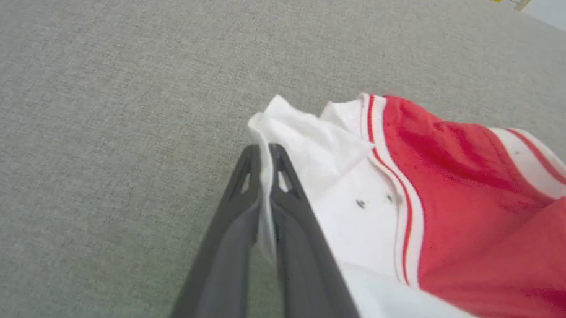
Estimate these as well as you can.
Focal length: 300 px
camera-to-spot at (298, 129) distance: 0.165m.
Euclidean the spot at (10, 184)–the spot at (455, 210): 0.232m.
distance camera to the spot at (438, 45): 0.261m.
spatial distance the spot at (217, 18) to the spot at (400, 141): 0.154m.
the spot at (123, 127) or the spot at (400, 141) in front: The spot at (123, 127).
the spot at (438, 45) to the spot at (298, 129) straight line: 0.176m.
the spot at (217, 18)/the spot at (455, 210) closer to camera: The spot at (455, 210).
